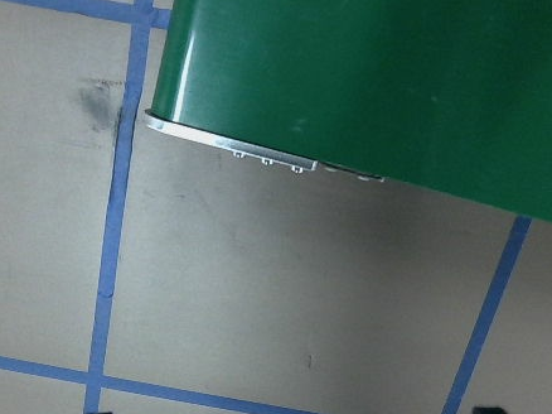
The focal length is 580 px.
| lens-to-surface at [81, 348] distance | 377 millimetres |
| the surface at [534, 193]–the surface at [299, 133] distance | 113 millimetres |
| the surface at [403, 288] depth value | 369 millimetres |
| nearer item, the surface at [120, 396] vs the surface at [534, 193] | the surface at [534, 193] |
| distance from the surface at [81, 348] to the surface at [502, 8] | 311 millimetres |
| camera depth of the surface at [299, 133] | 262 millimetres |
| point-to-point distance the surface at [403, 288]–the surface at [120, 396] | 202 millimetres |
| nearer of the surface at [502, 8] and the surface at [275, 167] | the surface at [502, 8] |
